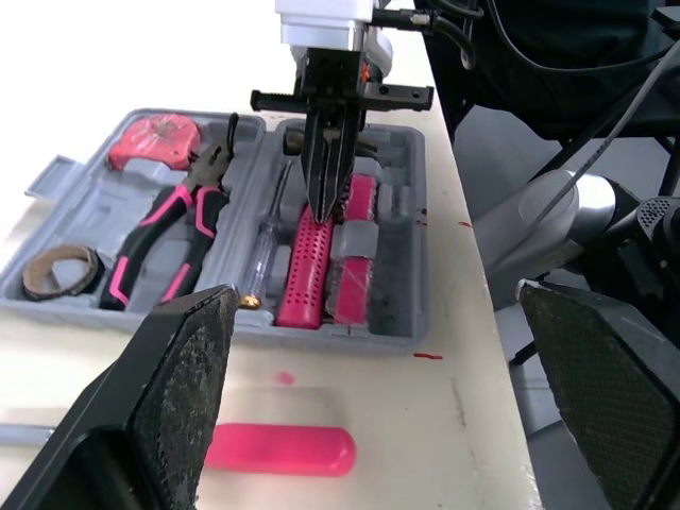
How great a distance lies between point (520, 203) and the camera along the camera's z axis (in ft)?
1.37

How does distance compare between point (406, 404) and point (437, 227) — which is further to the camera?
point (437, 227)

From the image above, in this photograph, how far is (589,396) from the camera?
2.99 inches

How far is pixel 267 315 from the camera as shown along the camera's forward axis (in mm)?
227

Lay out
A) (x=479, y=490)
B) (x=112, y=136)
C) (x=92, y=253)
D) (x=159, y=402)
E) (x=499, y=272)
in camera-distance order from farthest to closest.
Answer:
(x=499, y=272) > (x=112, y=136) > (x=92, y=253) > (x=479, y=490) > (x=159, y=402)

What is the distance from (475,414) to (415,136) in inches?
8.10

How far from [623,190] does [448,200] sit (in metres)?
0.21

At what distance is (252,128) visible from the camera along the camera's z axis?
32.5 centimetres

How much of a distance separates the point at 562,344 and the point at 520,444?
5.64 inches

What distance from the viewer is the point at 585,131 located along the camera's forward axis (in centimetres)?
84.1

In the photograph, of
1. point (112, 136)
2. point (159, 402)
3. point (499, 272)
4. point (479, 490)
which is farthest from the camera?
point (499, 272)

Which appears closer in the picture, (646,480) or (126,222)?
(646,480)

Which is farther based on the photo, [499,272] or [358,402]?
[499,272]

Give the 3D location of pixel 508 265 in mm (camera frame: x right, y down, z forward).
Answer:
(169, 8, 425)

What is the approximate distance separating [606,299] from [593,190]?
0.36 metres

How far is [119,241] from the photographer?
0.26 meters

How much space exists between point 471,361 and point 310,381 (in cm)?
8.6

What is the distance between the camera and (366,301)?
9.07 inches

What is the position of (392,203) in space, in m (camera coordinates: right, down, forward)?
(0.034, -0.037, 0.283)

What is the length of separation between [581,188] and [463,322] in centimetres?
23.4

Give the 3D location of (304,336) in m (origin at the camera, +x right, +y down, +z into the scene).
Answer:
(-0.020, 0.042, 0.222)

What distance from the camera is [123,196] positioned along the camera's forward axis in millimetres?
289

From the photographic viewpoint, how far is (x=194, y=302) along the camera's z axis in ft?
0.26
